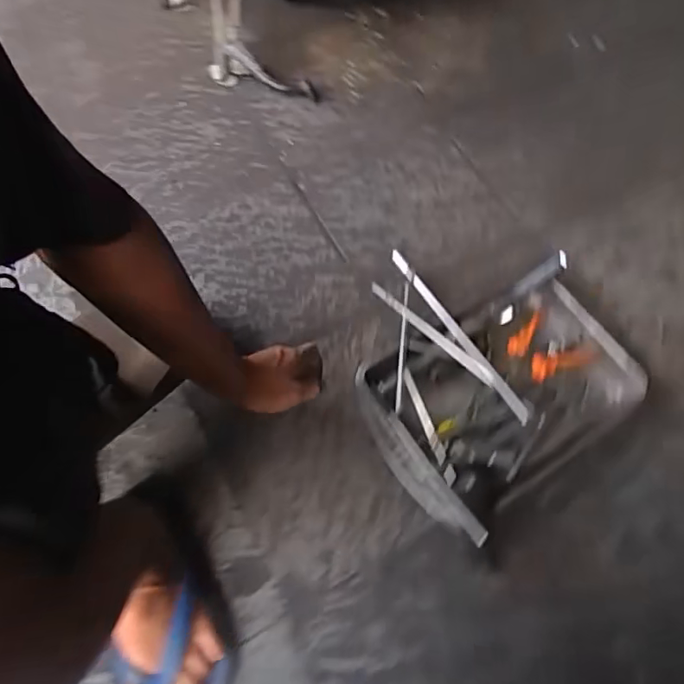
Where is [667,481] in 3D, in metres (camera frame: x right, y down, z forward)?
(0.423, 0.181, 0.676)

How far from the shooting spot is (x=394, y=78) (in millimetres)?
975

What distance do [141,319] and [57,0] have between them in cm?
89.9

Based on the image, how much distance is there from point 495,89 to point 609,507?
75.2 centimetres

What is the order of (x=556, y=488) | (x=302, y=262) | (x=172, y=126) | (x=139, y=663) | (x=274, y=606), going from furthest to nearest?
(x=172, y=126) > (x=302, y=262) > (x=556, y=488) > (x=274, y=606) > (x=139, y=663)

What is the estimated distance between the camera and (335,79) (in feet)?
3.16

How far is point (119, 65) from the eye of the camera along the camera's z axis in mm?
941

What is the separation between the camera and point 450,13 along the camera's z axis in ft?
3.46

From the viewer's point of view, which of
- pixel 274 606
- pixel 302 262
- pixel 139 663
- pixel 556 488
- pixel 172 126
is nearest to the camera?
pixel 139 663

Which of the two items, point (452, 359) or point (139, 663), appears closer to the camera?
point (139, 663)

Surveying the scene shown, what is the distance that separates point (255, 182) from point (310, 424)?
417 millimetres

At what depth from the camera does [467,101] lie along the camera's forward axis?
0.95 meters

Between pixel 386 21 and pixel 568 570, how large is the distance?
3.352 feet

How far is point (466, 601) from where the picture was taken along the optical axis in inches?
24.06

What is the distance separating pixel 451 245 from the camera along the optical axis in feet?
2.77

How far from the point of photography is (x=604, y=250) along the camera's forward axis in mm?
839

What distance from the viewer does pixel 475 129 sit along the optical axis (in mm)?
923

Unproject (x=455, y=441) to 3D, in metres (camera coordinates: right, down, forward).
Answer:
(0.144, 0.127, 0.658)

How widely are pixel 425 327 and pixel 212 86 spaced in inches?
23.72

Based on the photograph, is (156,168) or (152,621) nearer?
(152,621)

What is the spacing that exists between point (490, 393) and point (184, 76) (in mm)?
771

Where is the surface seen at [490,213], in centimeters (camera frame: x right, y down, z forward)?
(24.8, -21.5, 86.7)

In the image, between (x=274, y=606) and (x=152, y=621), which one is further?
(x=274, y=606)
